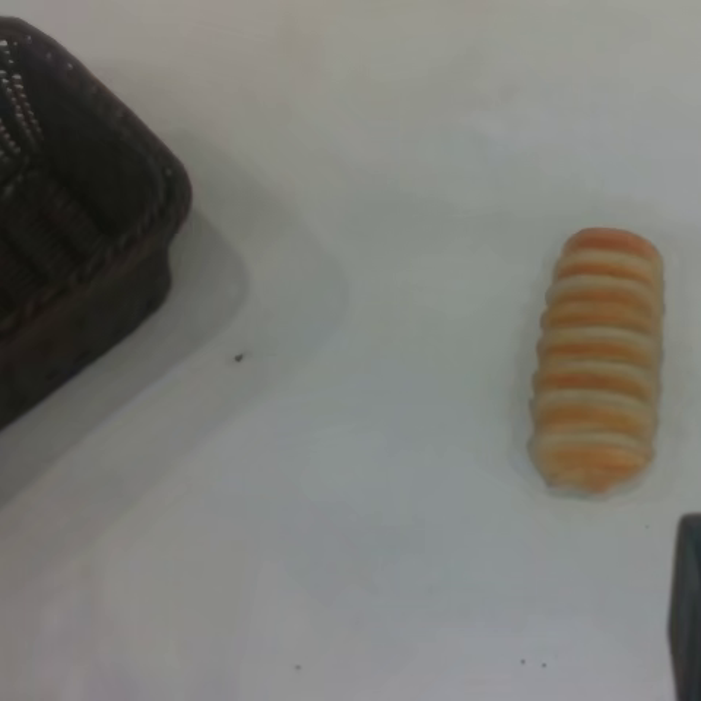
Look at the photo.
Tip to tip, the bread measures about 5.7 inches.
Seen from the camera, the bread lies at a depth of 17.3 inches.
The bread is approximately 2.4 inches in width.
